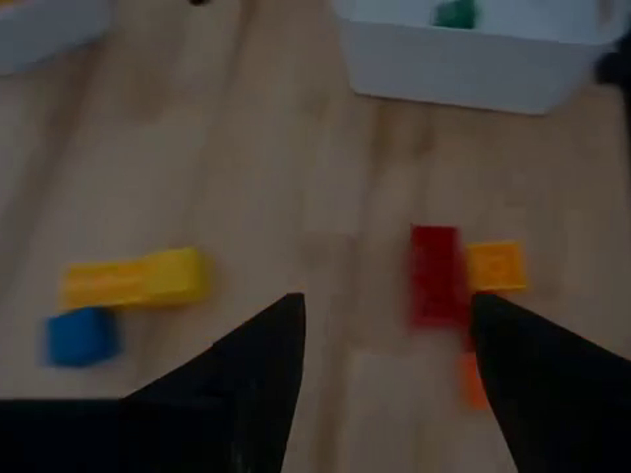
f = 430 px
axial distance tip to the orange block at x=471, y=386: 11.2 cm.
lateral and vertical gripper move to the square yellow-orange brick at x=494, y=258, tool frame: Right 8.1 cm, down 4.9 cm.
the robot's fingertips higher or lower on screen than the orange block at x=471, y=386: Higher.
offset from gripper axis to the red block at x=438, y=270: Right 4.4 cm, down 5.5 cm.
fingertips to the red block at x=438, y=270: 16.9 cm.
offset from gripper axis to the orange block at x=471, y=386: Right 6.0 cm, down 11.3 cm.
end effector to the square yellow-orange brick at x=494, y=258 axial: 15.8 cm.
